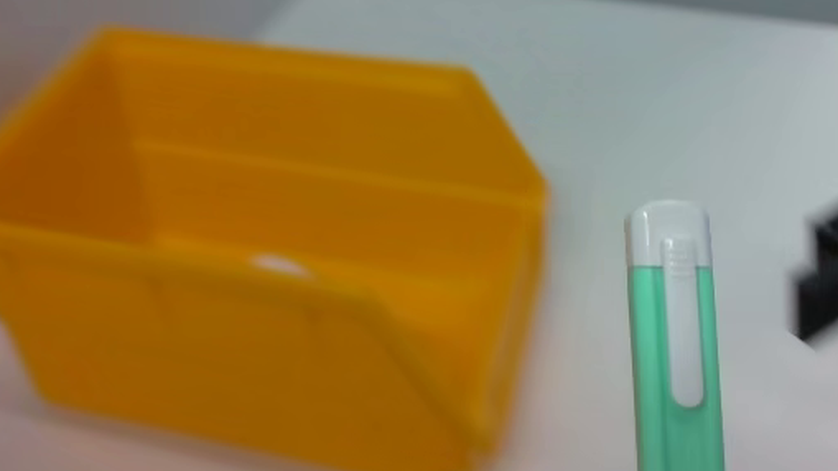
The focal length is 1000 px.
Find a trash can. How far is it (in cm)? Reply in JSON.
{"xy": [249, 331], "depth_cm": 36.9}
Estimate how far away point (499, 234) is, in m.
0.476
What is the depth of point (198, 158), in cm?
50.4
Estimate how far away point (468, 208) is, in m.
0.474
